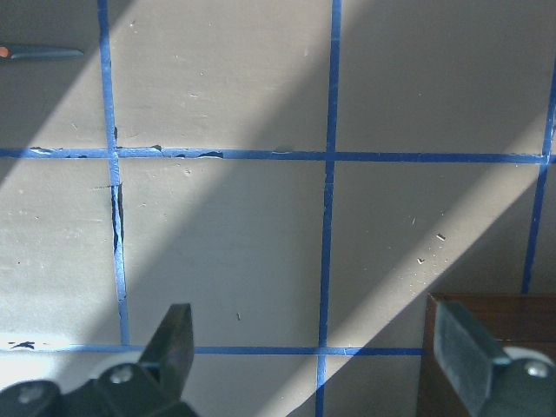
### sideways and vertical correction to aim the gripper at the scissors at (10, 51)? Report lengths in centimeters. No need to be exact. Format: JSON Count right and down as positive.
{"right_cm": -30, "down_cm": -14}

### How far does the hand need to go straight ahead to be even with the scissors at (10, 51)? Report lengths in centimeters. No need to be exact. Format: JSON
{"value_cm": 29}

